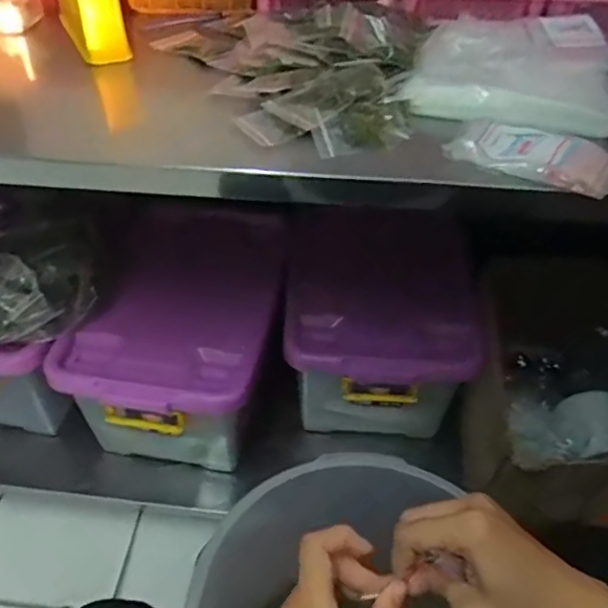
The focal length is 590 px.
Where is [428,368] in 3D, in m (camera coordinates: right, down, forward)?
(0.218, 0.114, 1.031)

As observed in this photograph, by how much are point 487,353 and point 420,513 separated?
0.683 meters

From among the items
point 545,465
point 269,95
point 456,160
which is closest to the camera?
point 456,160

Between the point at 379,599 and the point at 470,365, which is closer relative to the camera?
the point at 379,599

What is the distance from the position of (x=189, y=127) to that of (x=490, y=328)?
0.614m

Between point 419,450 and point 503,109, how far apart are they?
31.14 inches

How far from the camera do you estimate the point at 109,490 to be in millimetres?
1191

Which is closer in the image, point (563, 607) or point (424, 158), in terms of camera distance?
point (563, 607)

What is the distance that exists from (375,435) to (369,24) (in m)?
0.794

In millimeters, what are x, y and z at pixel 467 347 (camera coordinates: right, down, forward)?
(279, 75, 1006)

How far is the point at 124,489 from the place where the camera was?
3.900 ft

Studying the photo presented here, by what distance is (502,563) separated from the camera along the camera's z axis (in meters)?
0.332

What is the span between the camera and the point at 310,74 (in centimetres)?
68.8

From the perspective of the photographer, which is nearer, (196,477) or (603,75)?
(603,75)

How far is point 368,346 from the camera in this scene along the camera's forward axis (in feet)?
3.380

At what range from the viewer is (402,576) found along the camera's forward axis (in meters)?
0.358

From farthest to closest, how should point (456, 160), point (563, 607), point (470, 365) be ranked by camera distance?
point (470, 365) > point (456, 160) > point (563, 607)

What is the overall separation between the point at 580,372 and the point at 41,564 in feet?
3.563

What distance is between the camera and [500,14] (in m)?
0.791

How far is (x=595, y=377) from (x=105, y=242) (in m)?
0.935

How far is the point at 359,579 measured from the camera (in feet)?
1.162

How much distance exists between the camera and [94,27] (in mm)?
715

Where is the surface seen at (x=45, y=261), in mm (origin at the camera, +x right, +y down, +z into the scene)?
(-442, -73, 992)
